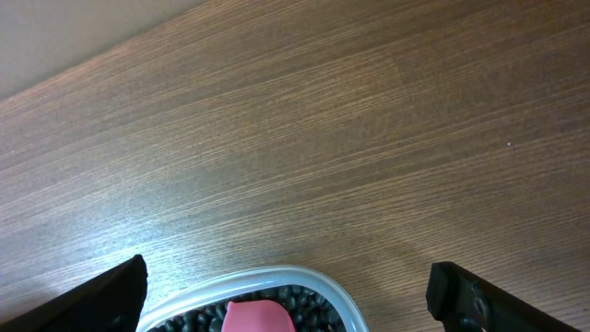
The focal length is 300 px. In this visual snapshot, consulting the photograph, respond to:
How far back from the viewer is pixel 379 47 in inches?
10.71

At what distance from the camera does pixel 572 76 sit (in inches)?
9.00

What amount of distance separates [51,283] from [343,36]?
381 millimetres

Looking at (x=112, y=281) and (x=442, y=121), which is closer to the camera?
(x=112, y=281)

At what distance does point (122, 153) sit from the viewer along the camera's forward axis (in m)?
0.32

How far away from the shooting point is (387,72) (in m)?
0.27

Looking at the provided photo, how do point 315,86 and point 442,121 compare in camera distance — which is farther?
point 315,86

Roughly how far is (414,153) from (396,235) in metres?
0.07

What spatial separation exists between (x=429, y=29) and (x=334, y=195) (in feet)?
0.56

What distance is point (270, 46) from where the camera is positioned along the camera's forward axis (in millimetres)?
300

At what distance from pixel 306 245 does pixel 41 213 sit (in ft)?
0.97

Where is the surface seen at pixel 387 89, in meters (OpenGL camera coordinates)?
(0.084, 0.066, -0.261)

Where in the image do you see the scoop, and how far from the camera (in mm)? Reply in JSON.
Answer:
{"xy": [258, 317], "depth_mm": 184}

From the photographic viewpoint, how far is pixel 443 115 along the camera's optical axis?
0.805ft

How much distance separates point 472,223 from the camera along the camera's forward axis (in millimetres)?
223

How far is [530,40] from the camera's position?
0.24 meters

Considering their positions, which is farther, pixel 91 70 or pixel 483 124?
pixel 91 70

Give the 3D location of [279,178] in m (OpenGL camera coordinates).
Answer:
(-0.011, -0.012, -0.267)
